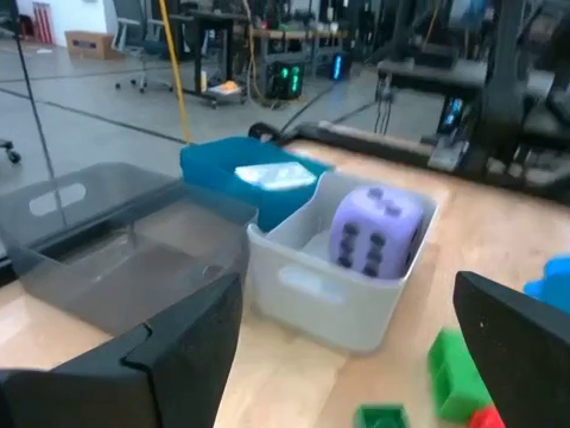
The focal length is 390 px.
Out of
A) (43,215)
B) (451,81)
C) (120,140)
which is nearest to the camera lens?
(43,215)

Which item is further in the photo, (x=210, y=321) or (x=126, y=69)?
(x=126, y=69)

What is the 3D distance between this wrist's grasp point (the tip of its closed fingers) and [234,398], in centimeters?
21.0

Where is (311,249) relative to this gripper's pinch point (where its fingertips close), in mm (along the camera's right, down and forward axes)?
(15, 21, 348)

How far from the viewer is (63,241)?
1.313 ft

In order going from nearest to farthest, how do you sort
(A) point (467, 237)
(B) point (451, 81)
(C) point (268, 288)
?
(C) point (268, 288), (A) point (467, 237), (B) point (451, 81)

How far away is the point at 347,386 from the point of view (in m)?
0.291

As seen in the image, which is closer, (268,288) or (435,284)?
(268,288)

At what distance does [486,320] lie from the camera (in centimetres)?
8.6

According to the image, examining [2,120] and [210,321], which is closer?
[210,321]

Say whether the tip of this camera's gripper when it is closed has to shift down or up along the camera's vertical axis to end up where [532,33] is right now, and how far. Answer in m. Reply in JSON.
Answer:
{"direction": "up", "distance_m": 0.207}

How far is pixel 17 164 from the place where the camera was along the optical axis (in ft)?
8.699

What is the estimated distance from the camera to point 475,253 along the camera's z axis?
477mm

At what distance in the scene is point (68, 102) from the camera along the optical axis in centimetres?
401.4

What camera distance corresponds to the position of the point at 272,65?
4.862 metres

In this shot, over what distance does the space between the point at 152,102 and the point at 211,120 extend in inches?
32.38

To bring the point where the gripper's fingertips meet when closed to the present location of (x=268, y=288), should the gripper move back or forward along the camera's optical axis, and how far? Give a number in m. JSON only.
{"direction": "forward", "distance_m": 0.220}

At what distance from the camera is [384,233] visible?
355 mm

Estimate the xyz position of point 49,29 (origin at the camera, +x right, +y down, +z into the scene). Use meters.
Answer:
(-3.285, -2.585, 5.592)

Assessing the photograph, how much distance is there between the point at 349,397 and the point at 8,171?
2.924m

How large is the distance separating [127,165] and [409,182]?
1.532ft

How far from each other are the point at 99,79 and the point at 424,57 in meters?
4.933

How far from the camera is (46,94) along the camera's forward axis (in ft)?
13.892

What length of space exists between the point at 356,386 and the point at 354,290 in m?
0.078

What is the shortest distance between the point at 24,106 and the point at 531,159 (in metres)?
4.284

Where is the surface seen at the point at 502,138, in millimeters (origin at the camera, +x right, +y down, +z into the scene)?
(403, -139, 682)

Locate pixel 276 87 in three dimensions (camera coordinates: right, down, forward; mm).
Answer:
(-103, -1614, 4942)
